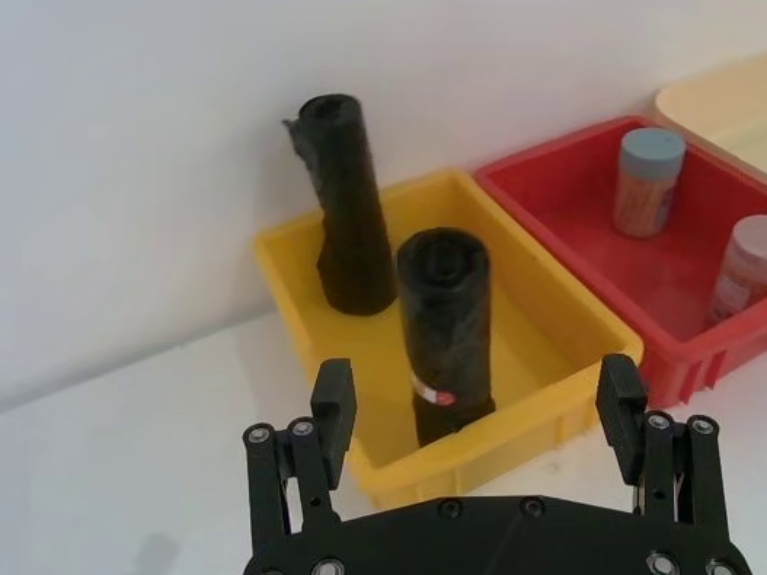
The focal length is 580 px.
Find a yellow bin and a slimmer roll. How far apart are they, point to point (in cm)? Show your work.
Yellow bin: pixel (540, 323), depth ≈ 43.0 cm
Slimmer roll: pixel (348, 213), depth ≈ 40.9 cm
Difference in the image plane ≈ 16.0 cm
Depth difference = 43.0 - 40.9 = 2.1 cm
Straight-line distance = √(difference in the image plane² + depth difference²) = √(16.0² + 2.1²) = 16.1 cm
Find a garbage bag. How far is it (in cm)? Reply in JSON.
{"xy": [447, 338], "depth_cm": 25.3}
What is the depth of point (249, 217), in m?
0.42
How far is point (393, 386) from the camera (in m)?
0.41
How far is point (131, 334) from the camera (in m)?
0.43
